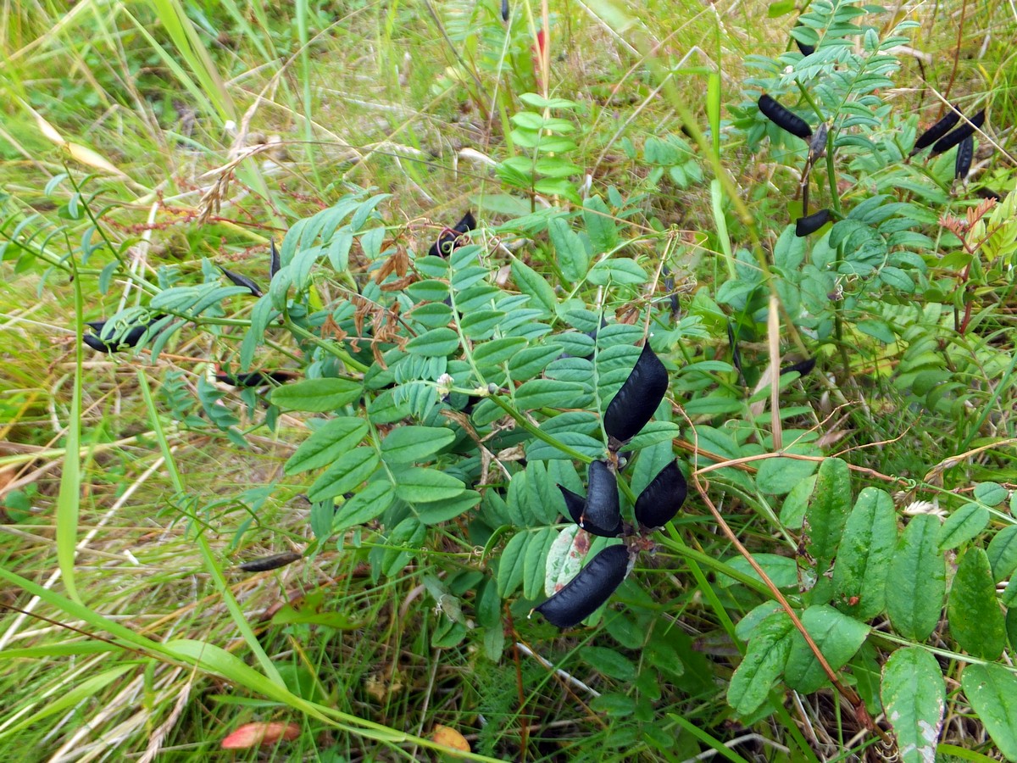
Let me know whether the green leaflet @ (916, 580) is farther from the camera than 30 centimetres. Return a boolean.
False

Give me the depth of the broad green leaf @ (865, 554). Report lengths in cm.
22.3 centimetres.

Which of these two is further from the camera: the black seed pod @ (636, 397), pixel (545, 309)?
Pixel (545, 309).

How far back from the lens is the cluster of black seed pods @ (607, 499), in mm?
215 millimetres.

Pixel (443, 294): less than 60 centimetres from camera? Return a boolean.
True

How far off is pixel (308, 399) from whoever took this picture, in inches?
10.0 inches.

